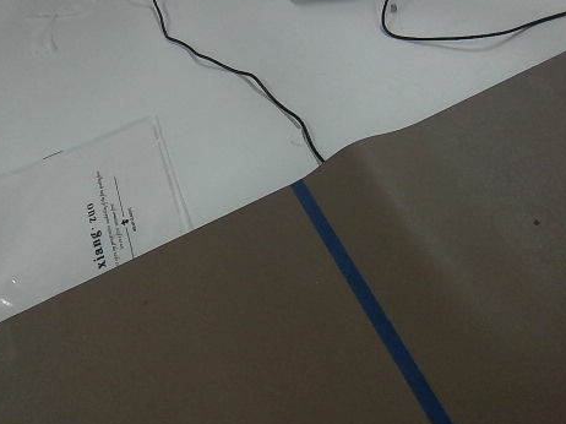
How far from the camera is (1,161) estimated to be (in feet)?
2.170

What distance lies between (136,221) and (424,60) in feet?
1.145

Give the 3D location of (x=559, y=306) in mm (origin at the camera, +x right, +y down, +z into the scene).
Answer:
(162, 56, 336)

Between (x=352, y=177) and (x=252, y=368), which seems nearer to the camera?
(x=252, y=368)

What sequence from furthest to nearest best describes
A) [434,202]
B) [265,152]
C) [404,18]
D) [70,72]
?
[70,72], [404,18], [265,152], [434,202]

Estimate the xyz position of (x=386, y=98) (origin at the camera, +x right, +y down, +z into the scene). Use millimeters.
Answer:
(108, -119, 599)

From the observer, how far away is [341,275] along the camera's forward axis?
37.6 centimetres

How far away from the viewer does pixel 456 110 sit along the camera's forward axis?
1.422 feet

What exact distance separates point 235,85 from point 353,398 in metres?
0.426

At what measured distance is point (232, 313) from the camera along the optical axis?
376 mm

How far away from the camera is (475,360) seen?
0.327 m

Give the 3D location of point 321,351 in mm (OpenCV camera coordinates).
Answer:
(24, 85, 349)

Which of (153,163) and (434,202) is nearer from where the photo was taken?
(434,202)

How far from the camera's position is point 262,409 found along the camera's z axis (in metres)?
0.336

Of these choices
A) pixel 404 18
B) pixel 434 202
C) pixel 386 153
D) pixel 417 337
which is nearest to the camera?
pixel 417 337

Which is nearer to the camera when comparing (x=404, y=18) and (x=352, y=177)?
(x=352, y=177)

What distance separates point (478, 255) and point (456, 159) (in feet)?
0.259

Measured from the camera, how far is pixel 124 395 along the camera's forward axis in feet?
1.176

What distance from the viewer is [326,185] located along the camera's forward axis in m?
0.417

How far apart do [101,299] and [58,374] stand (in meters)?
0.056

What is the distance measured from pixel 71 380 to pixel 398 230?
23.8 centimetres

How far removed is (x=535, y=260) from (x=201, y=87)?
437 mm

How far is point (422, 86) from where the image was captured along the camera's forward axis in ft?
1.967
